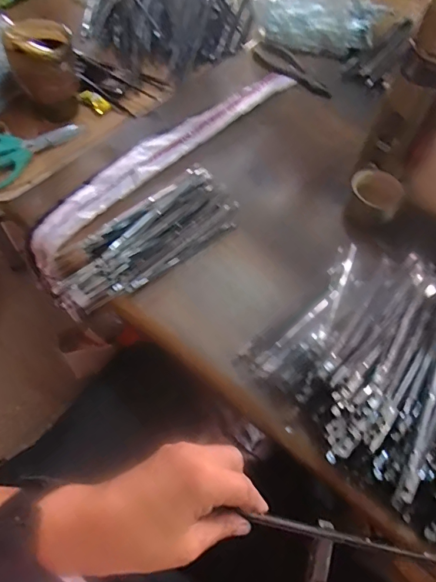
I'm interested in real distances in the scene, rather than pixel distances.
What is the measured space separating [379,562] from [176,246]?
45.8 centimetres

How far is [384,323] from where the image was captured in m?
0.441

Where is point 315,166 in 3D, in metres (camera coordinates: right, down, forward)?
(0.137, -0.175, 0.622)

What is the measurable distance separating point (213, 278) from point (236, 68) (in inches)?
16.42

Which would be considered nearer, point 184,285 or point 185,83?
point 184,285

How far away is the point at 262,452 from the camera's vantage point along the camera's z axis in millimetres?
902

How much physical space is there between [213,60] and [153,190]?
1.117 feet

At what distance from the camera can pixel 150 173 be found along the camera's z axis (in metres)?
0.594

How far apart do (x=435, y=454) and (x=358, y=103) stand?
541 mm

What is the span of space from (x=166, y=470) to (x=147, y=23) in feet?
2.434

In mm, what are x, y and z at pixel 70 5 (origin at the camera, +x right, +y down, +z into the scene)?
(-282, -544, 847)

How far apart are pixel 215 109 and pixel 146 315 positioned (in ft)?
1.195

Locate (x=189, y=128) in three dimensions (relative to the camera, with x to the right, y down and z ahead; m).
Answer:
(-0.043, -0.239, 0.651)

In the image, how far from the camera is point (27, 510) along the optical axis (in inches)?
10.25

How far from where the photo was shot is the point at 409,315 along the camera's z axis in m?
0.447

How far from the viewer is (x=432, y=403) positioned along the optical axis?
1.282 feet

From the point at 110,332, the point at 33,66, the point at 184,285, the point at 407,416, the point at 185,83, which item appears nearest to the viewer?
the point at 407,416

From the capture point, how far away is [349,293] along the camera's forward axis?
48.5 centimetres

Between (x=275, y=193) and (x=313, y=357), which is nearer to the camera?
(x=313, y=357)

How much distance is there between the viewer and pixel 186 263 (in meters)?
0.528

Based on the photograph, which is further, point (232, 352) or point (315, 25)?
point (315, 25)

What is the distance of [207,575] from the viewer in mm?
558

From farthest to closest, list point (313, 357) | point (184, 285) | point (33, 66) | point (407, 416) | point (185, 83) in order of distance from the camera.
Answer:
point (185, 83) → point (33, 66) → point (184, 285) → point (313, 357) → point (407, 416)
